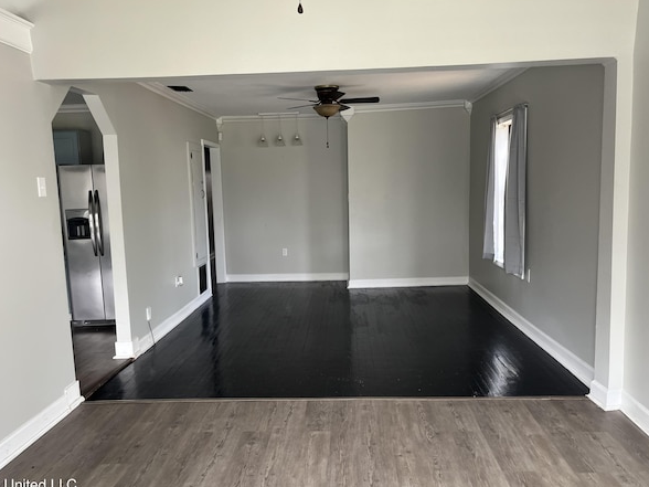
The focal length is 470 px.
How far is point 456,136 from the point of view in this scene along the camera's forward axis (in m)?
6.30

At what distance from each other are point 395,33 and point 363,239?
3.94m

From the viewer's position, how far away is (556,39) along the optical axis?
2.70 meters

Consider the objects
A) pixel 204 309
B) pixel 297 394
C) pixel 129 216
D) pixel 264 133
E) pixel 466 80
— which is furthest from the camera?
pixel 264 133

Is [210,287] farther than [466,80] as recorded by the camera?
Yes

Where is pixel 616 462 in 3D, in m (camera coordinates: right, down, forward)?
(1.49, 1.11, 2.43)

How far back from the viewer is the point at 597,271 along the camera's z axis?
3114 millimetres

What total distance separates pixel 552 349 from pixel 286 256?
4.08 metres

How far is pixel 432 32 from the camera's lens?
9.03 ft

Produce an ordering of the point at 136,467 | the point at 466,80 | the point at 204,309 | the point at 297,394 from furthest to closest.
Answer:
the point at 204,309
the point at 466,80
the point at 297,394
the point at 136,467

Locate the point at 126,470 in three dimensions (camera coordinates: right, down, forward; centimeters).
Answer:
(-103, 118, 245)

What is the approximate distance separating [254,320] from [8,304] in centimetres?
279

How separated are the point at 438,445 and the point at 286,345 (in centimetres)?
198

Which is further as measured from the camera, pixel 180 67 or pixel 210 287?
pixel 210 287

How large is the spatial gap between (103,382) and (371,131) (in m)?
4.37

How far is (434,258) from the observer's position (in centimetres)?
655

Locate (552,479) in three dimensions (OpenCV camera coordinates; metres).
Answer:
(1.10, 1.14, 2.30)

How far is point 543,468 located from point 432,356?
5.27 feet

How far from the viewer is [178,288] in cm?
514

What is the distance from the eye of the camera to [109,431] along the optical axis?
2.86 meters

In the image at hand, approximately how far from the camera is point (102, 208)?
4.77 metres

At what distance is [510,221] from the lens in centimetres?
443

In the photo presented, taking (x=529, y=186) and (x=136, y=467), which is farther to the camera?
(x=529, y=186)
